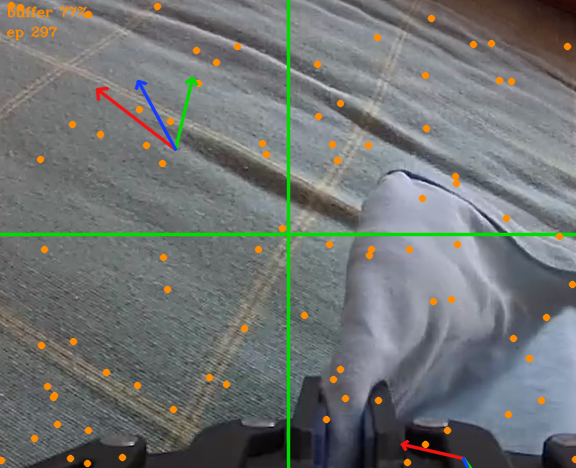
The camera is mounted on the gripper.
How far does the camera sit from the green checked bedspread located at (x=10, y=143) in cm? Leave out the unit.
30.3
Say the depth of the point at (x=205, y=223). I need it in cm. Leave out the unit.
30.3
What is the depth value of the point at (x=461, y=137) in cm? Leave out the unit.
41.6
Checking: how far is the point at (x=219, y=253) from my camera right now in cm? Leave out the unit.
29.5
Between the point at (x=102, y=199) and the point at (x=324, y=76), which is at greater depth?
point at (x=324, y=76)
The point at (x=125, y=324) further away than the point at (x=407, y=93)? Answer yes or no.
No.
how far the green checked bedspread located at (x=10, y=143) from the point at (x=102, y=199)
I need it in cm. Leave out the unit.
6.1
